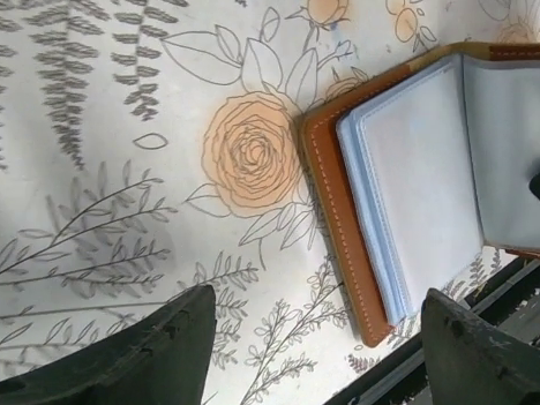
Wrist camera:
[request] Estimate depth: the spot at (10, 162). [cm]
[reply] 12.9
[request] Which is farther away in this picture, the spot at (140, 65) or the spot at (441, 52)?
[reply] spot at (441, 52)
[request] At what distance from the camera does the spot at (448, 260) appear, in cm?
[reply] 21.4
